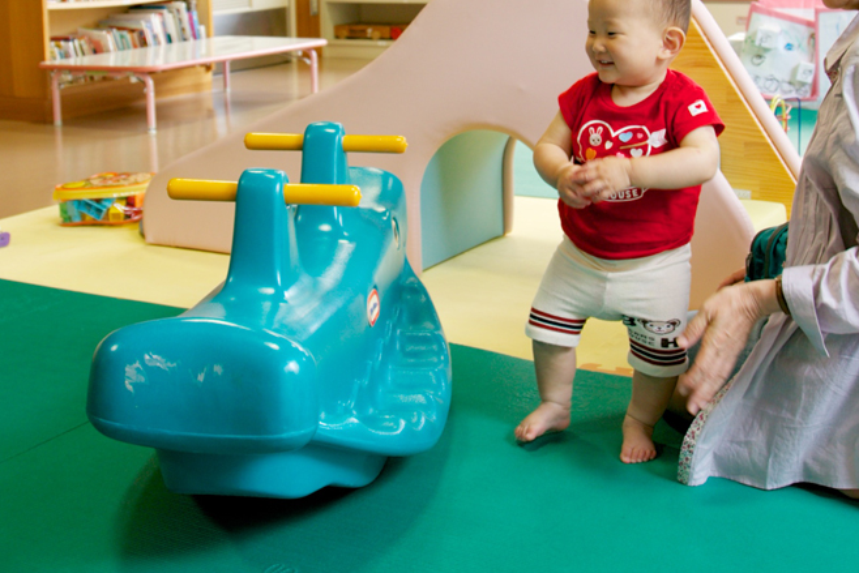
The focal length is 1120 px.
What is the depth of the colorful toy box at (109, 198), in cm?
321.3
